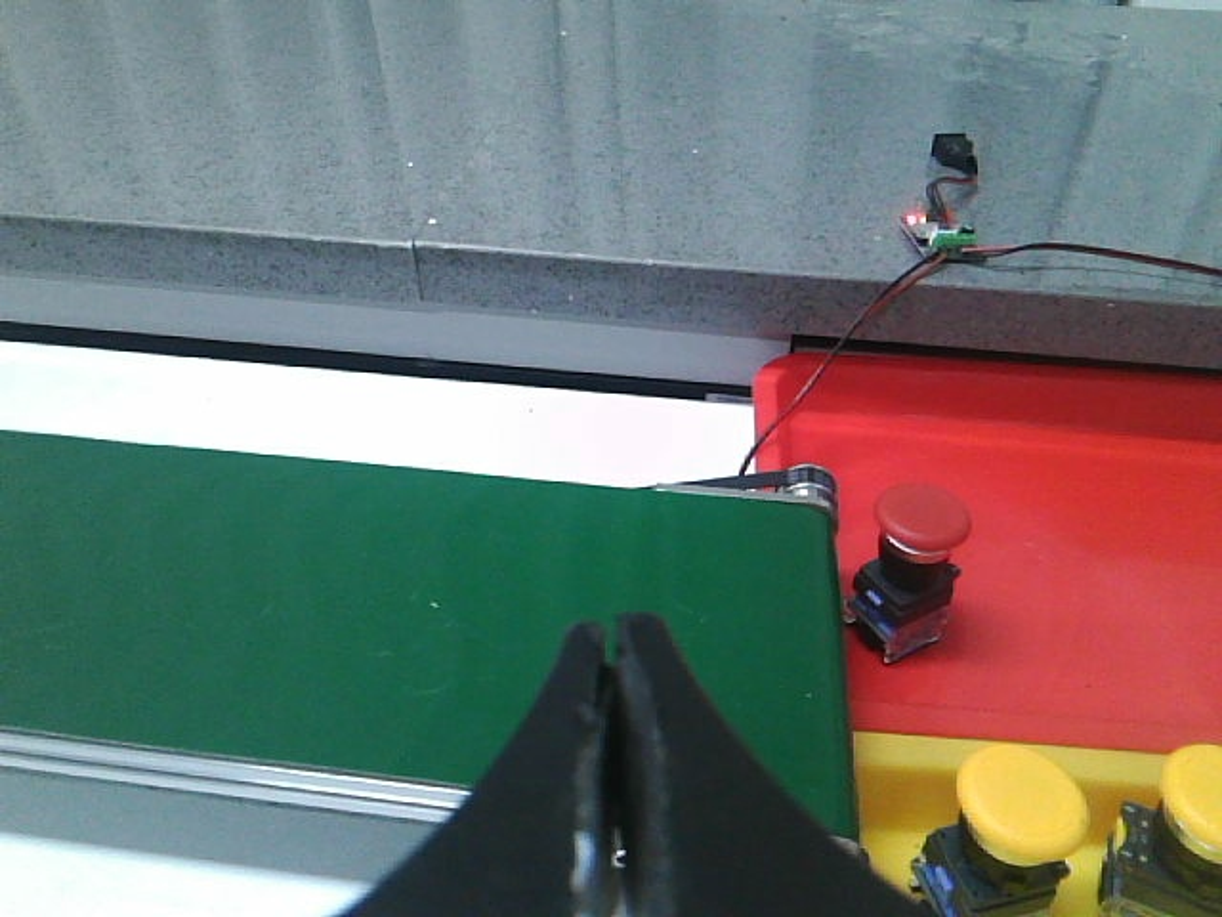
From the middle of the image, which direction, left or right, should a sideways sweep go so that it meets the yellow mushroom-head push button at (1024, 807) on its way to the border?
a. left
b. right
b
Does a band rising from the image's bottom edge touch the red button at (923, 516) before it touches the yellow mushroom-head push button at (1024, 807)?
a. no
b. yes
a
